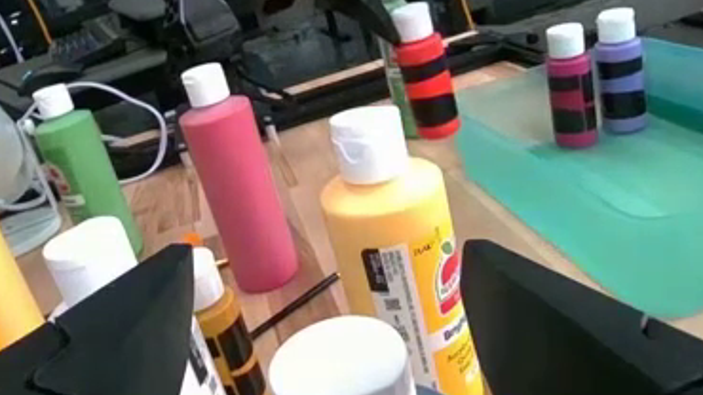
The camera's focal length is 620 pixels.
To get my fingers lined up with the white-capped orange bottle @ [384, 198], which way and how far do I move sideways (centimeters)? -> right by 2.7
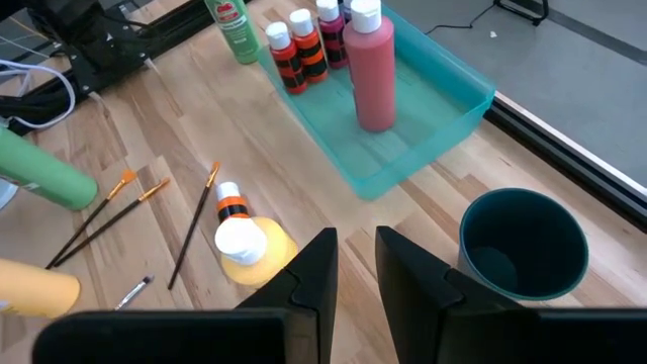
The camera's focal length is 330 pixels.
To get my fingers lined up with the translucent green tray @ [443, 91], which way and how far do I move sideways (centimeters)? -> right by 13.4
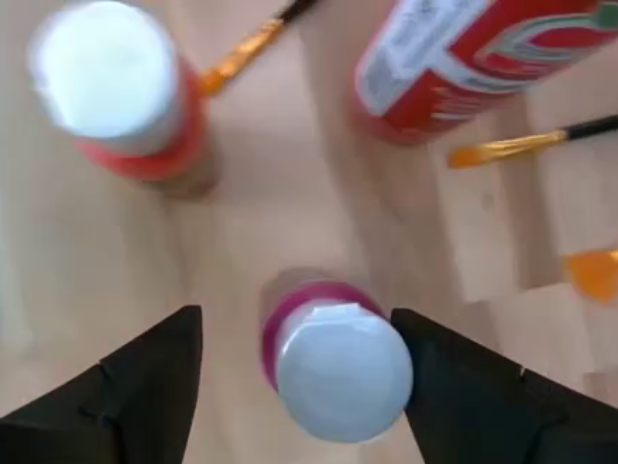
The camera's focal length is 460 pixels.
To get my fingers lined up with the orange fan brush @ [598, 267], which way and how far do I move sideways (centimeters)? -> right by 13.2
